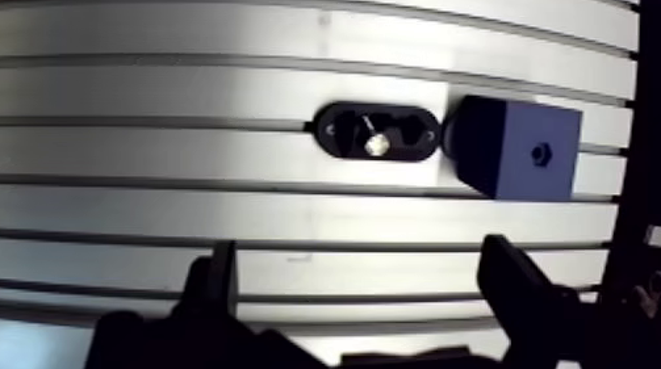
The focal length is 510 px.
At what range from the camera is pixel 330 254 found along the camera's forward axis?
16.81 inches

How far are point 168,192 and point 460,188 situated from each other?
0.249 m

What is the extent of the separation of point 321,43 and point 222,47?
0.251 ft

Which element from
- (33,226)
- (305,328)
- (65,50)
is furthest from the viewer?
(305,328)

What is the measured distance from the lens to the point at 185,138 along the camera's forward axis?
38.3 cm

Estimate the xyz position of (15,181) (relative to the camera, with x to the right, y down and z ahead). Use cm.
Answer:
(-26.6, -0.3, 36.8)

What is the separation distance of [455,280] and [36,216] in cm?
37.9

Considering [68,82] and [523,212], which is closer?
[68,82]

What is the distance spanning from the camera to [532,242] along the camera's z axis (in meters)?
0.465

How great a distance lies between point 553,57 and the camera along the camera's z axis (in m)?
0.423

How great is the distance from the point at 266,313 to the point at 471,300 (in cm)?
19.8

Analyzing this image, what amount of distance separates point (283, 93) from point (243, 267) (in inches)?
5.80

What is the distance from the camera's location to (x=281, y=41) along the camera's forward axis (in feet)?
1.243

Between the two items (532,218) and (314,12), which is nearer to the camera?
(314,12)

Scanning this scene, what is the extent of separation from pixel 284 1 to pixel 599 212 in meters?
0.371

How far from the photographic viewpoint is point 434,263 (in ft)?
1.468

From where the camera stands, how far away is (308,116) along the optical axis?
0.396 metres

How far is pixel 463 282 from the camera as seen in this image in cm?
45.8

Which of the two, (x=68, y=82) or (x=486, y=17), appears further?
(x=486, y=17)

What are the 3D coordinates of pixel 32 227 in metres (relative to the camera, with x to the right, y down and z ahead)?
(-0.252, 0.037, 0.374)

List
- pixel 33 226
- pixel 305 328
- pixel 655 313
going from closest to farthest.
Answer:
pixel 33 226 → pixel 305 328 → pixel 655 313

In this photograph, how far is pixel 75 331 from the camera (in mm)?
389

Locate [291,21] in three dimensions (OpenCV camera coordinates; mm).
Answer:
(-29, -126, 377)
